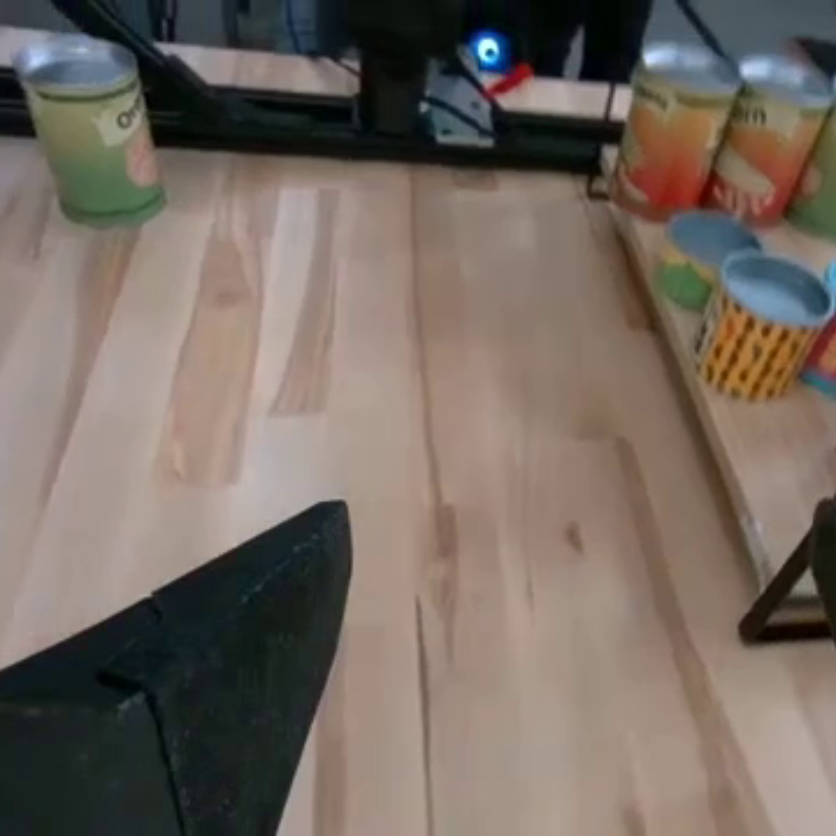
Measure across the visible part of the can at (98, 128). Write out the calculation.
True span ≈ 6.6 cm
Endpoints: (42, 147), (144, 113)
Span in pixels = sqrt((144 - 42)^2 + (147 - 113)^2) = 108 px
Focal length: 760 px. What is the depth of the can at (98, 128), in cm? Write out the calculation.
Depth = focal length * true span / span in pixels = 760 * 6.6 / 108 = 46.4 cm
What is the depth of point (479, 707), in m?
0.332
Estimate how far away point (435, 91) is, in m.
0.632
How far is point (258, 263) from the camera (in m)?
0.512
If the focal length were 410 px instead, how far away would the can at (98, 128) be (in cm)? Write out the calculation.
Depth = focal length * true span / span in pixels = 410 * 6.6 / 108 = 25.1 cm
